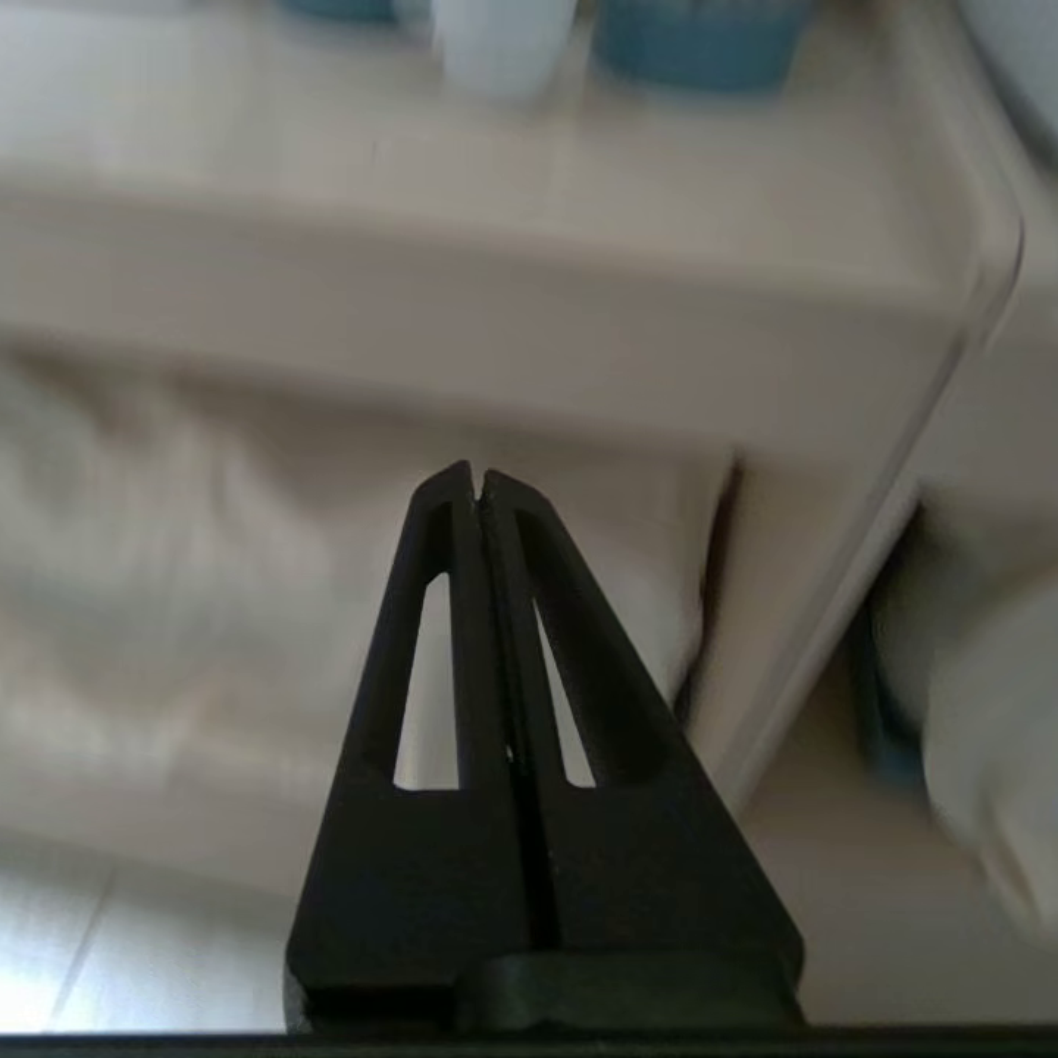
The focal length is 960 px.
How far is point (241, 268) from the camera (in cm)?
47.5
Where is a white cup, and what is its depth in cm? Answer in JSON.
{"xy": [507, 68], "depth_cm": 50.7}
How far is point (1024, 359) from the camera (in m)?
0.42
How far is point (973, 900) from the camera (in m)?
0.75
